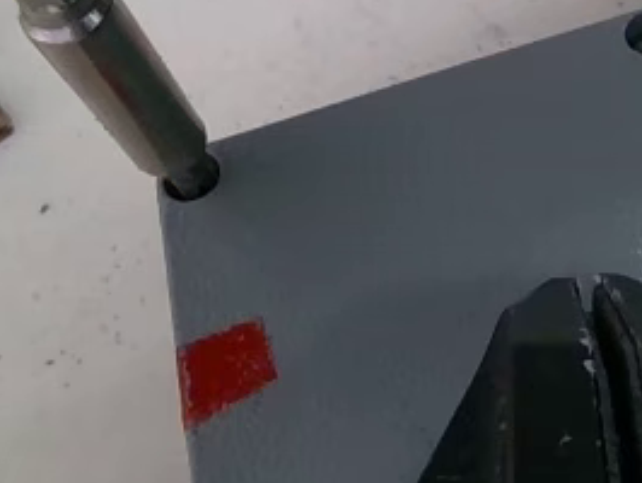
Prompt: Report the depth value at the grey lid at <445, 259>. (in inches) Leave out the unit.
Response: 4.4

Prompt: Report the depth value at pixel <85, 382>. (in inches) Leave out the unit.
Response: 7.2

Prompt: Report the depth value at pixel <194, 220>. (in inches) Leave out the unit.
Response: 5.0

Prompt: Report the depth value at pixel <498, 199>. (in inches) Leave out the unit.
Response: 4.5

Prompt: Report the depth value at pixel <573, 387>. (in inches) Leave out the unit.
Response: 2.8

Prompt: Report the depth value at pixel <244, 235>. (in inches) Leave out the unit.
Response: 4.8

